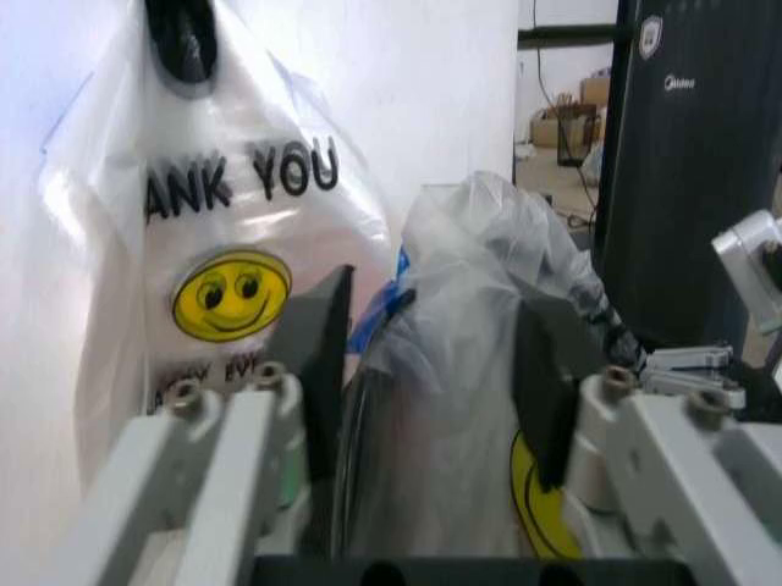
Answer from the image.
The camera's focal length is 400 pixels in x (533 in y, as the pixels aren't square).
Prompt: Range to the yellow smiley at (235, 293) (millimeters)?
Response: Close to 393 millimeters.

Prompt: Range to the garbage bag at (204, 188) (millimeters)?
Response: Close to 374 millimeters.

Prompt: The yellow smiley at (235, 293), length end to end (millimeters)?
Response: Estimated 103 millimeters.

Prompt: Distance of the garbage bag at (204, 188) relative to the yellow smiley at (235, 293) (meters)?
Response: Close to 0.080 meters.

